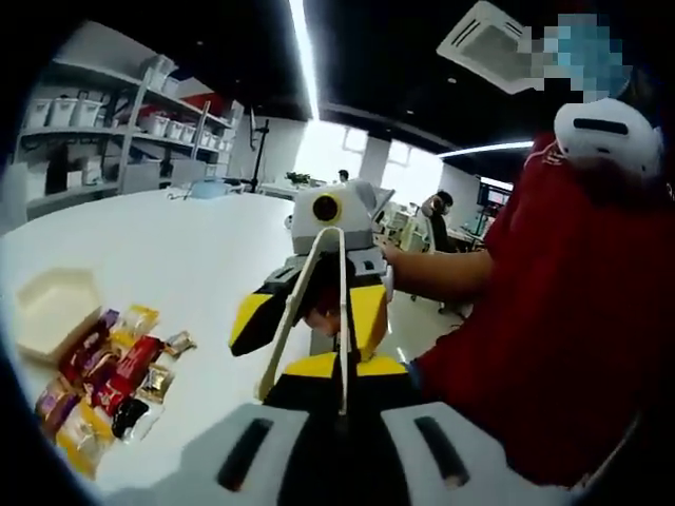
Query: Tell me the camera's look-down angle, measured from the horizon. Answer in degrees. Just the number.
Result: 17
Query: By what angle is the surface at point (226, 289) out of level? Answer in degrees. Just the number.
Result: 0
